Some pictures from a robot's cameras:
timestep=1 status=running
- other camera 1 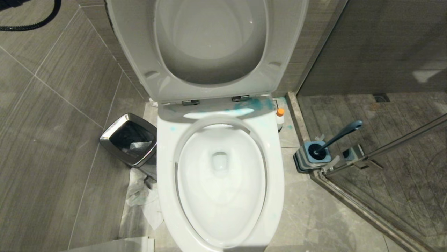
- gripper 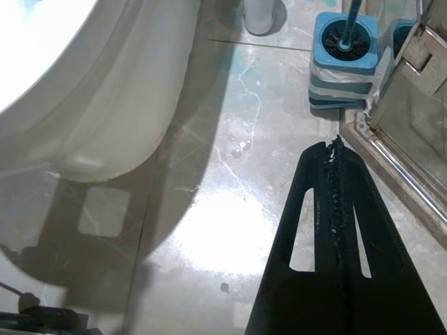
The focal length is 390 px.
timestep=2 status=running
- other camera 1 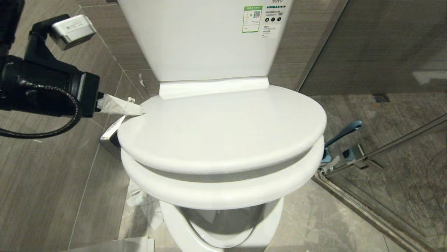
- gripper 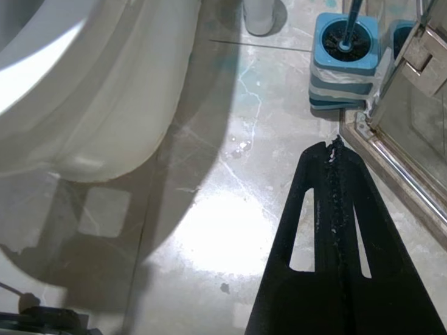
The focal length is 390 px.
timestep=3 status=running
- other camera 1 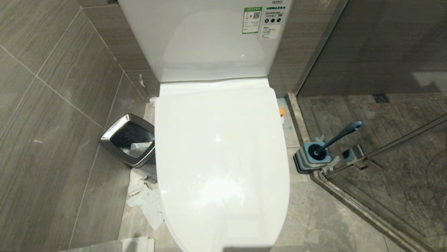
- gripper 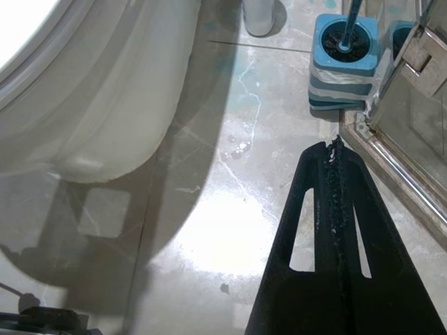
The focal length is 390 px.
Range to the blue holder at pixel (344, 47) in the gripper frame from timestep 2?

584 mm

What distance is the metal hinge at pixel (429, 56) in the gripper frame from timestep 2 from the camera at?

460 mm

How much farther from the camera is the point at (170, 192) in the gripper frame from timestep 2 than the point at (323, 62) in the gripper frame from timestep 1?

137 mm

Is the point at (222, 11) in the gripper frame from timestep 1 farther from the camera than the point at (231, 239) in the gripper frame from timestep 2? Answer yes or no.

Yes

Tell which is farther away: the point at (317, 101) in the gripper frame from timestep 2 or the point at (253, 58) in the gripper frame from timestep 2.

The point at (253, 58) in the gripper frame from timestep 2

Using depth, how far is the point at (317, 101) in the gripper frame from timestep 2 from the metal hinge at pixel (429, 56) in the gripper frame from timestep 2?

241 mm

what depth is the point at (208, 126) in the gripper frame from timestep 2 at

755 mm

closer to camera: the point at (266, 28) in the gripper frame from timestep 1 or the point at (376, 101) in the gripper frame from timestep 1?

The point at (376, 101) in the gripper frame from timestep 1

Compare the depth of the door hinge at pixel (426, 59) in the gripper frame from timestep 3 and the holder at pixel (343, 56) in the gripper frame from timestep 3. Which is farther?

The holder

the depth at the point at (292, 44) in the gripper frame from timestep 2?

800 mm

